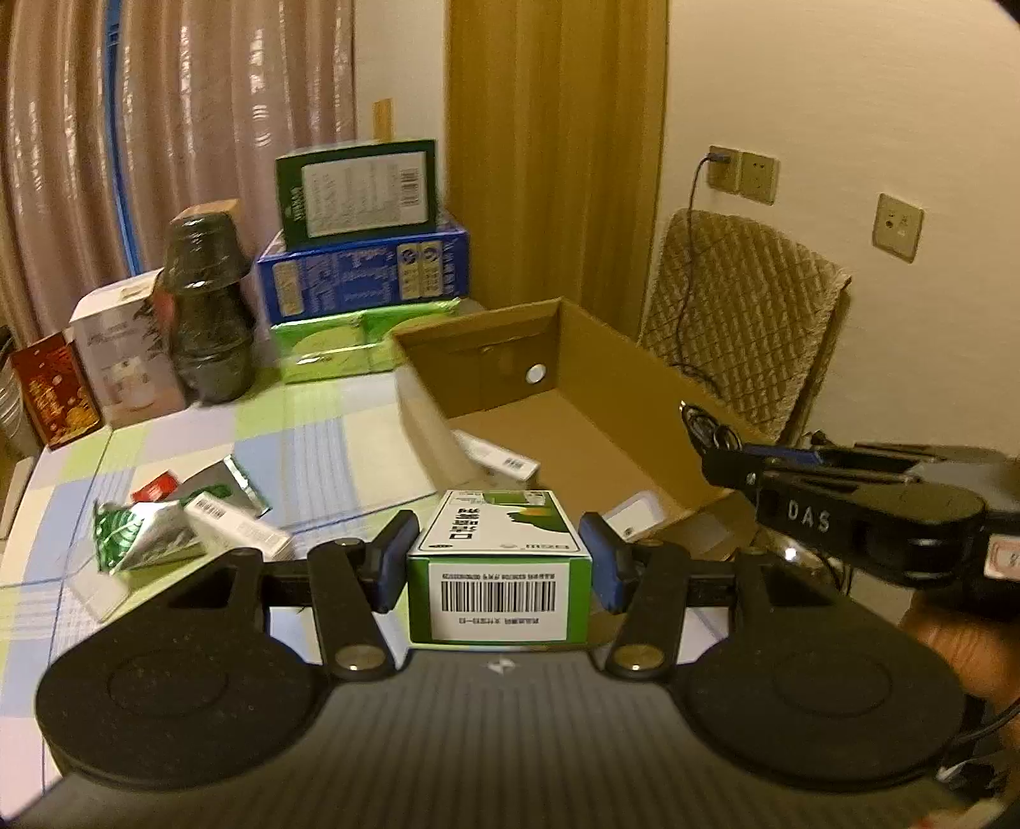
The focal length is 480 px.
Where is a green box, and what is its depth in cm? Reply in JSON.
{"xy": [497, 568], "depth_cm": 11.4}
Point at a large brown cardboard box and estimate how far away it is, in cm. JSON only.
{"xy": [543, 381], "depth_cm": 60.5}
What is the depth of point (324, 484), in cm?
47.4
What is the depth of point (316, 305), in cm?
58.1
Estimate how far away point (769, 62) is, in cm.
58.8
